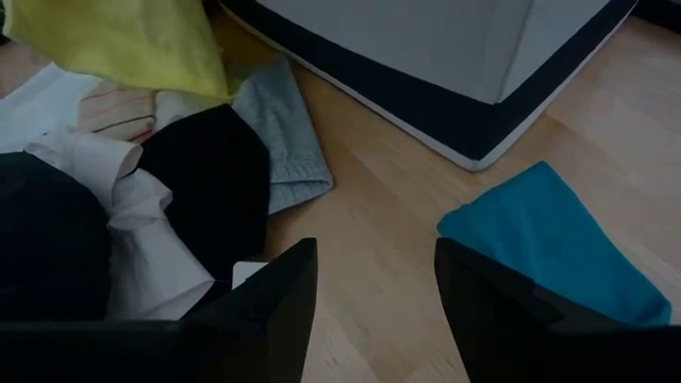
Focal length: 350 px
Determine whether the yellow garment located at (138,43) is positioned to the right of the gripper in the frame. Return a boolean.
false

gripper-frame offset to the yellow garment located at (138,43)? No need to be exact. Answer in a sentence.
Go 16cm to the left, 7cm up and 18cm forward.

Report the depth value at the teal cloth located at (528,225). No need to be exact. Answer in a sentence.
The depth is 20cm.

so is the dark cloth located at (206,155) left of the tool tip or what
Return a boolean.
true

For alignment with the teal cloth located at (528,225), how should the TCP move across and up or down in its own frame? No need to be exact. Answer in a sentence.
The alignment correction needed for the teal cloth located at (528,225) in the gripper's frame is 10cm to the right and 3cm down.

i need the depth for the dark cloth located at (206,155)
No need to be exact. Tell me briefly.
Around 25cm.

